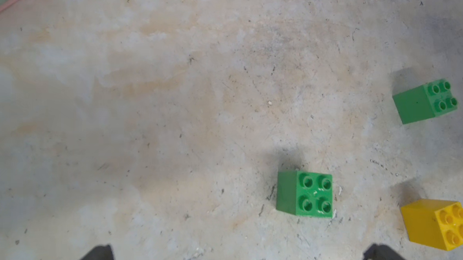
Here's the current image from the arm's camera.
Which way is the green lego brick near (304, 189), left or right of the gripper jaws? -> Pretty sure it's right.
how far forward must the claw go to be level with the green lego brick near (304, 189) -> The green lego brick near (304, 189): 92 millimetres.
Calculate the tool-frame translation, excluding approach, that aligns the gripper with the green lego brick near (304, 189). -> You'd move 55 millimetres to the right and 59 millimetres down.
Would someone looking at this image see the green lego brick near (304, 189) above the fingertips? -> Yes.
